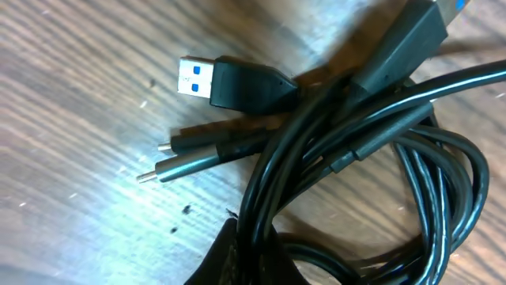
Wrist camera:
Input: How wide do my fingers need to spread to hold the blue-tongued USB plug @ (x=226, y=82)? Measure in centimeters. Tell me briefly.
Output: Just about 1.7 cm.
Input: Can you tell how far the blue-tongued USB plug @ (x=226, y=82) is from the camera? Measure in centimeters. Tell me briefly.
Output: It's 9.0 cm away.
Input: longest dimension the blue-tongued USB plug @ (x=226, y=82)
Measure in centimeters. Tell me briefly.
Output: 4.4 cm end to end.
